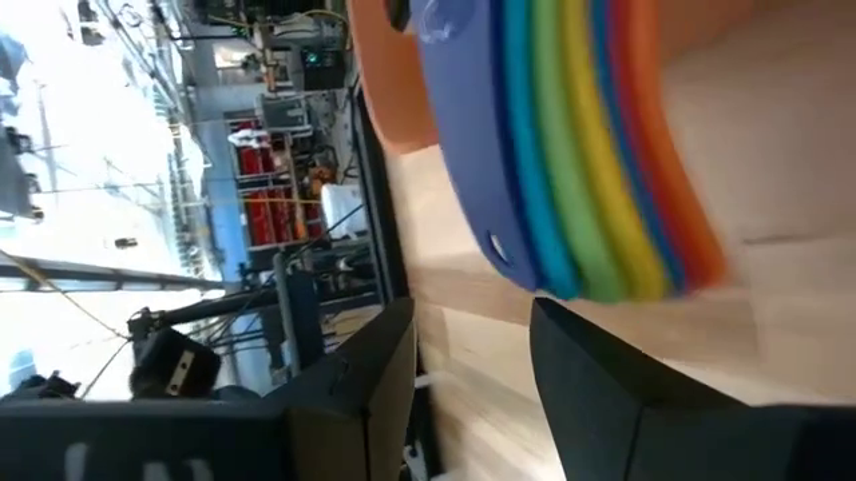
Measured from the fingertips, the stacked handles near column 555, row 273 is 25 millimetres away.
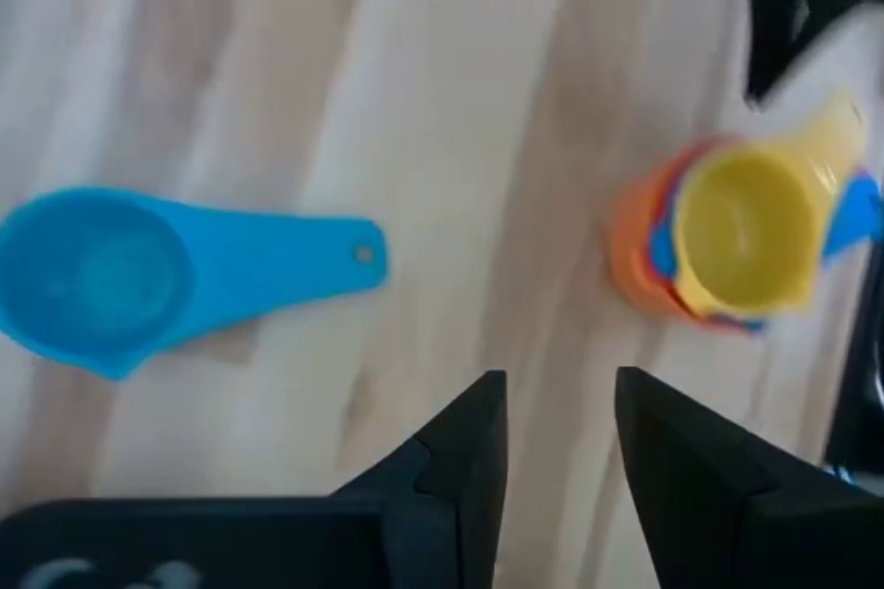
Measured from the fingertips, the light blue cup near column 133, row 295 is 184 millimetres away.
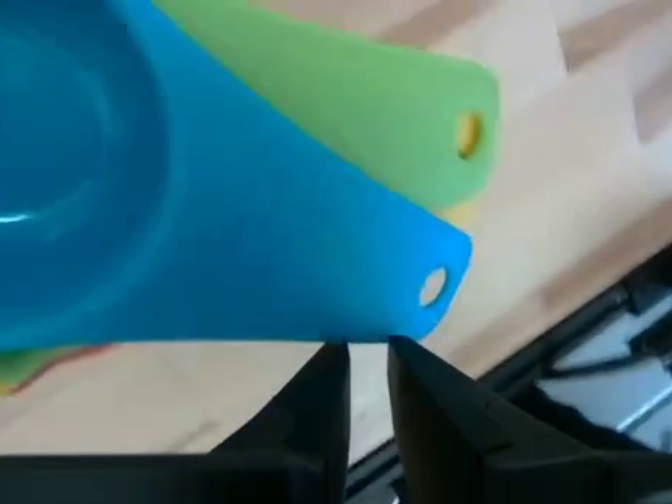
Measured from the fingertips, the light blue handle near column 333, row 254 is 25 millimetres away.
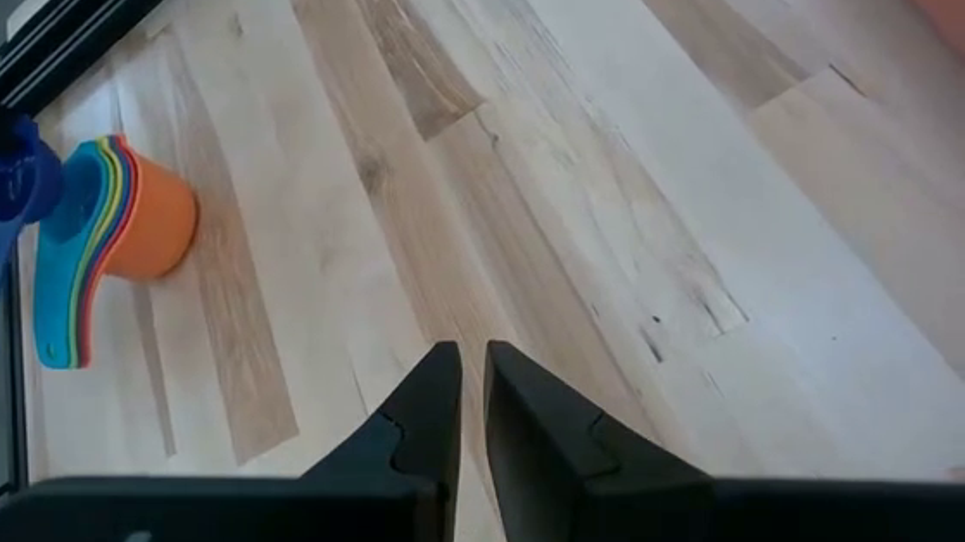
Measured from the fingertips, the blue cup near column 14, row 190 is 316 millimetres away.
